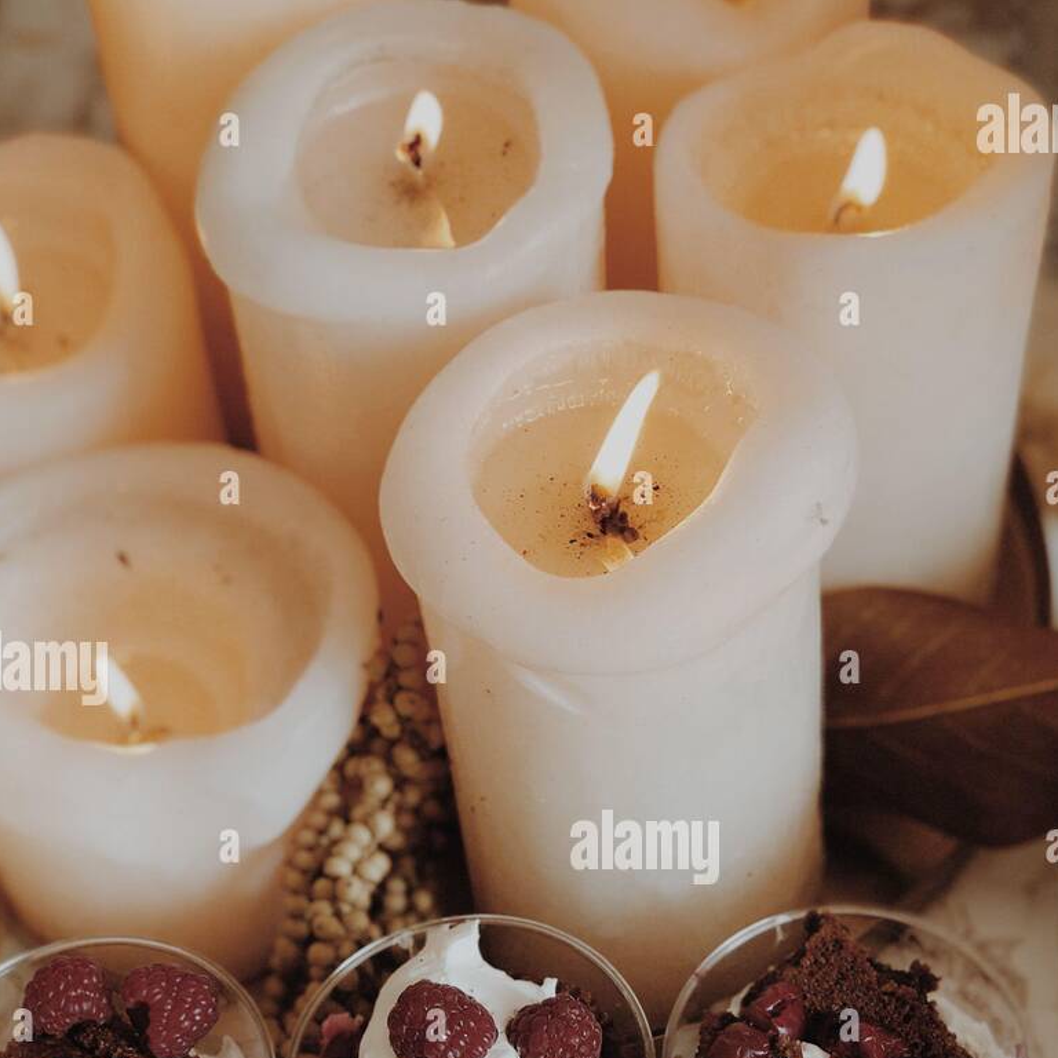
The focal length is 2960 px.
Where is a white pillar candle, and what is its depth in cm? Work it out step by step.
Location: (627, 616)
Edge pixels: (610, 294), (656, 1018)
Size in the image = sqrt((656 - 610)^2 + (1018 - 294)^2) = 725 px
Real size ≈ 13.8 cm
Depth = focal length * real size / size in the image = 2960 * 13.8 / 725 = 56.3 cm
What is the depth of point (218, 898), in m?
0.61
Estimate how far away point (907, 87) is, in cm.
60.8
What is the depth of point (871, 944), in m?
0.60
